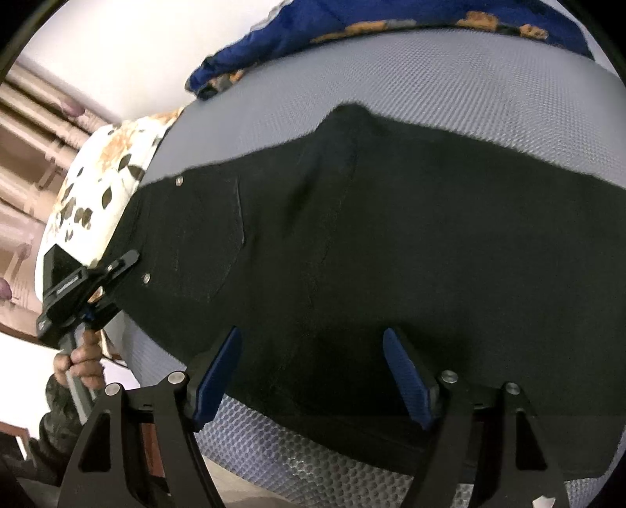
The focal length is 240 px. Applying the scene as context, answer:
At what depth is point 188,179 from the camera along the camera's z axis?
0.773 feet

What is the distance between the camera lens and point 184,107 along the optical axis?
479 mm

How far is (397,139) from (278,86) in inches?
9.24

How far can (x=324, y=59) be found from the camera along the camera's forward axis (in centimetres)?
25.4

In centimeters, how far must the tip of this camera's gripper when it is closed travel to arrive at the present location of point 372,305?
3.6

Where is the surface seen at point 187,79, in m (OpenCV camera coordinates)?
(-0.283, -0.426, 0.375)

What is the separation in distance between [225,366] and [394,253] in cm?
10.5

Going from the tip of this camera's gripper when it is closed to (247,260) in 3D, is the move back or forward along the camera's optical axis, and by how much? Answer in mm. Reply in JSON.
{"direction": "forward", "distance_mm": 49}

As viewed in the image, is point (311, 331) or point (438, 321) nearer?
point (438, 321)

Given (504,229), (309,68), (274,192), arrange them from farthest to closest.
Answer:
1. (309,68)
2. (274,192)
3. (504,229)

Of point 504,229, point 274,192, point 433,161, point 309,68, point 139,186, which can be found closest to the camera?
point 504,229

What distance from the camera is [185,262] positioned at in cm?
20.7

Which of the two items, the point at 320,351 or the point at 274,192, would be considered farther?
the point at 274,192

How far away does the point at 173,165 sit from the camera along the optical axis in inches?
13.86

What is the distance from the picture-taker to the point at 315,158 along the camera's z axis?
17.6 cm

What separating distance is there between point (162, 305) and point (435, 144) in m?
0.272

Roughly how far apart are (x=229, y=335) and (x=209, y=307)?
0.091m

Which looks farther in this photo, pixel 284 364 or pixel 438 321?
pixel 284 364

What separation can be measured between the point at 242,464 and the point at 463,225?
225 mm

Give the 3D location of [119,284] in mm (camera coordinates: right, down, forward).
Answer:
(-242, 24, 233)

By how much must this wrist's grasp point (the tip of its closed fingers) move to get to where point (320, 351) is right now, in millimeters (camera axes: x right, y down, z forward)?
(5, 14, 5)

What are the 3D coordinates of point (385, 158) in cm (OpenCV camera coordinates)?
(5.2, -7.5, 15.1)

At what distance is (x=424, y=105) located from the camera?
0.157 meters

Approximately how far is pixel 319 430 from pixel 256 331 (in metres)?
0.078

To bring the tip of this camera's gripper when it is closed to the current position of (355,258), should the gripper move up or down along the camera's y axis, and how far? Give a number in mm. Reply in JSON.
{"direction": "up", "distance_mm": 40}

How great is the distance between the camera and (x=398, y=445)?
0.317 ft

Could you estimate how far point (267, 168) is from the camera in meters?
0.196
